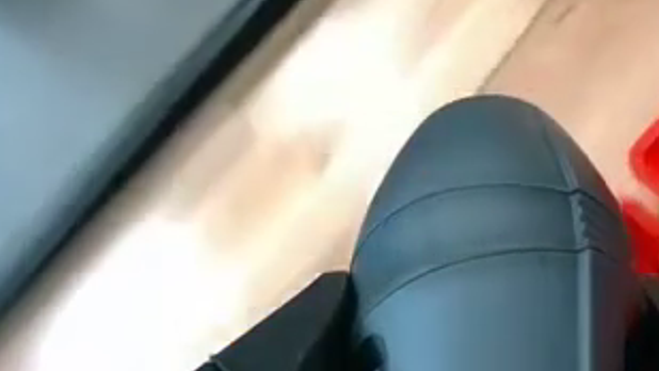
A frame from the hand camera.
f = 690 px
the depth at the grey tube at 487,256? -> approx. 0.079m
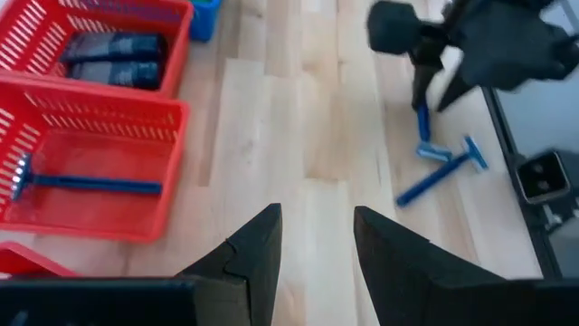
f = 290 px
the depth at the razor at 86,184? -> approx. 0.249m
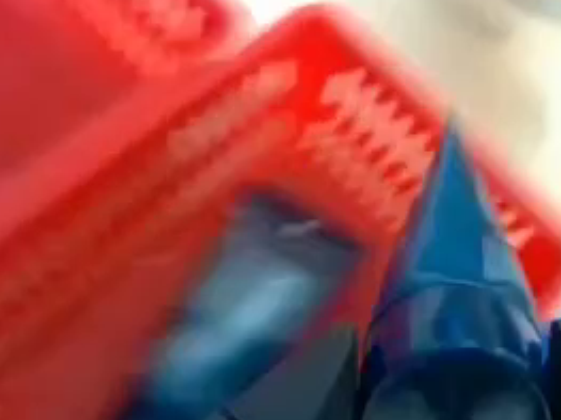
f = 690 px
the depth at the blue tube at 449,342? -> approx. 0.087m
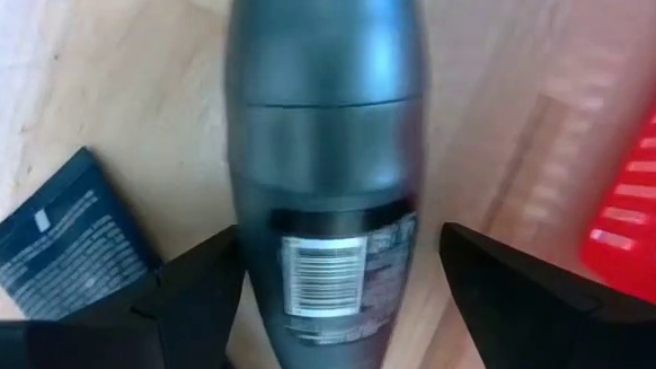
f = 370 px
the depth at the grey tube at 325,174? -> approx. 0.078m
